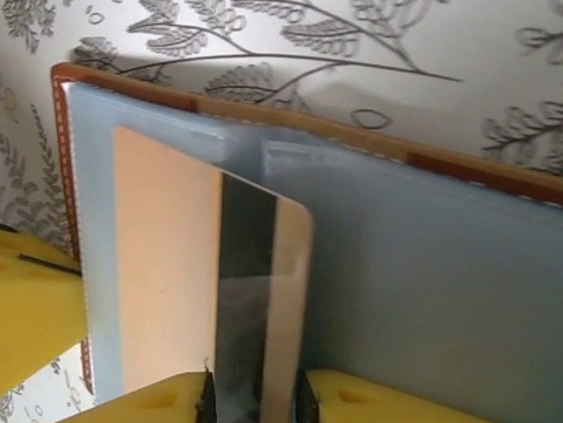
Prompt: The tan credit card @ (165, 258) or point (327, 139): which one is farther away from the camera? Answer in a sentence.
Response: The tan credit card @ (165, 258) is deeper.

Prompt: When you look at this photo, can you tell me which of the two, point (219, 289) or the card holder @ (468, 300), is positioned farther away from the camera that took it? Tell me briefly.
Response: point (219, 289)

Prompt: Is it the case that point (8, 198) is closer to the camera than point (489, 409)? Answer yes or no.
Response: no

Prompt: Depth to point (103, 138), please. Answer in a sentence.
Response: The camera is 118 mm from point (103, 138).

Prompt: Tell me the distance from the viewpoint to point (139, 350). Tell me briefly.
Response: Looks like 128 mm.

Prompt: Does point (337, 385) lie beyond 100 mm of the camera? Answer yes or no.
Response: no

